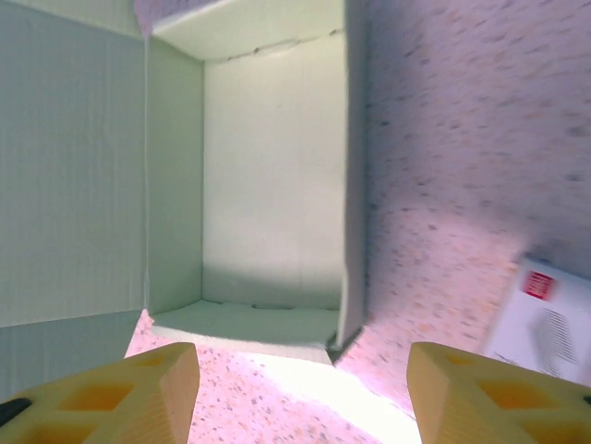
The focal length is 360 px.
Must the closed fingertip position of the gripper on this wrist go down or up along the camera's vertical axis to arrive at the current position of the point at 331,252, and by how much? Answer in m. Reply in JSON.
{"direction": "up", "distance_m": 0.021}

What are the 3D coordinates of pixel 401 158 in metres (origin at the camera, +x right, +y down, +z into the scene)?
(0.048, -0.031, 0.165)

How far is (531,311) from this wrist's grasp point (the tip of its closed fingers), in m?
0.09

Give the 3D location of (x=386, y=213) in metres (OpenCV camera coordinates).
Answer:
(0.042, -0.006, 0.169)

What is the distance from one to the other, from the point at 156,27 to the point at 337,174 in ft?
0.38

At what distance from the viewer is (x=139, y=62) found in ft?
0.60

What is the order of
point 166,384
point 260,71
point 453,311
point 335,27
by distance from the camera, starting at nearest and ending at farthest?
1. point 166,384
2. point 453,311
3. point 335,27
4. point 260,71

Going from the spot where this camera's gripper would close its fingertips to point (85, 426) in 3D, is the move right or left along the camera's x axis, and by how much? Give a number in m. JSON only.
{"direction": "left", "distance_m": 0.036}

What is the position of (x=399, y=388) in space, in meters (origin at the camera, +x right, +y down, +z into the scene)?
(0.047, 0.075, 0.166)

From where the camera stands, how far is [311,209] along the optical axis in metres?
0.19

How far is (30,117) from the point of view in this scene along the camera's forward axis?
15.1 centimetres

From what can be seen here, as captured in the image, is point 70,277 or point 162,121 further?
point 162,121

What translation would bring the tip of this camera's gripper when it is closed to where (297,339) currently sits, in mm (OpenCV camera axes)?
(-1, 12, 57)

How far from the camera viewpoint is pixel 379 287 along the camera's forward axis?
170 millimetres

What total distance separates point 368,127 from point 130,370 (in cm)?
14.2

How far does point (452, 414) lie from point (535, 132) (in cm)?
12.2

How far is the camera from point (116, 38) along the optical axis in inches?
6.85

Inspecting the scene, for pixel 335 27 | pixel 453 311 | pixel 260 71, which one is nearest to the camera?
pixel 453 311

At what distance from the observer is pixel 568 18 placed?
0.14 m

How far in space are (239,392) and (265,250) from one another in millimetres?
84

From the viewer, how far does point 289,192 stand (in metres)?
0.19

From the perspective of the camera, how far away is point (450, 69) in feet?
0.51

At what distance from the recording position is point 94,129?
16.8cm

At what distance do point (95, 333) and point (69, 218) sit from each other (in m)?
0.06

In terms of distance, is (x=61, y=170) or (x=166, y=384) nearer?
(x=166, y=384)

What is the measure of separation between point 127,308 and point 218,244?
59 mm

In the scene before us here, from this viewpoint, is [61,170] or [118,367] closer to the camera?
[118,367]
